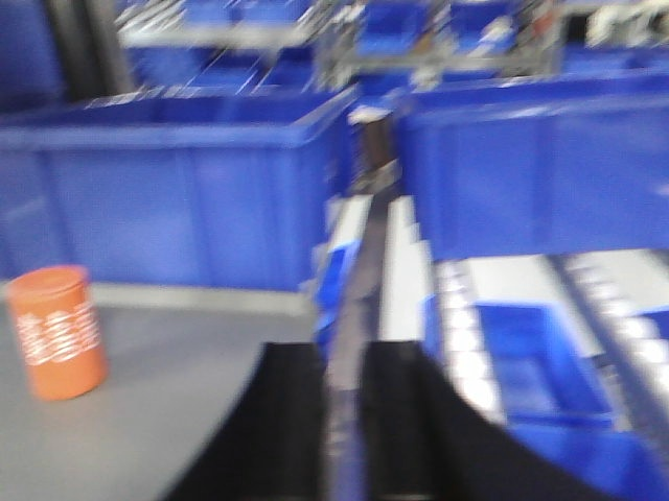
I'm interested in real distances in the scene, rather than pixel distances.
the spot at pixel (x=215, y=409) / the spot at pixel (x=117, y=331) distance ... 14.2 centimetres.
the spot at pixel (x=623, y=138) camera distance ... 52.8 centimetres.
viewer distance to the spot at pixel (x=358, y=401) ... 9.9 centimetres.
